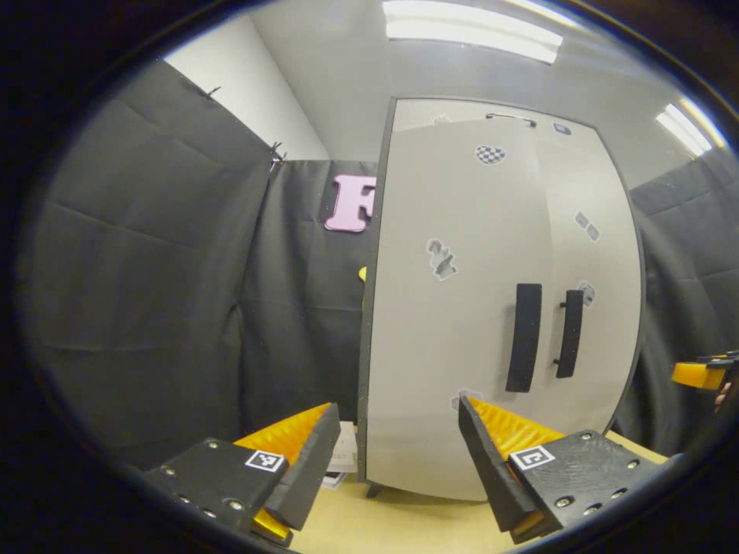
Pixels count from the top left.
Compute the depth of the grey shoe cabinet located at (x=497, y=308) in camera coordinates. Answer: 29.5 cm.
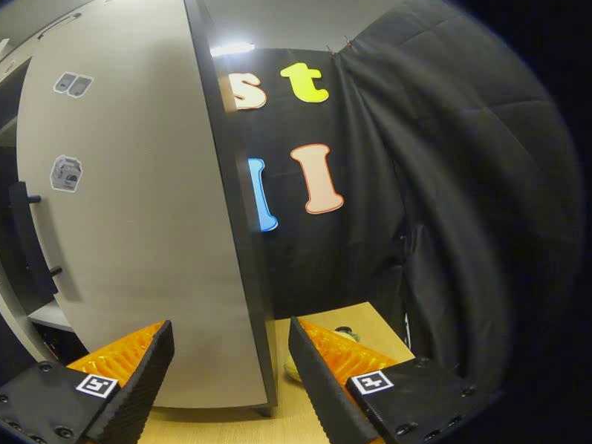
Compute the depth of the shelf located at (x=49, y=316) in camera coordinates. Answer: 23.1 cm.
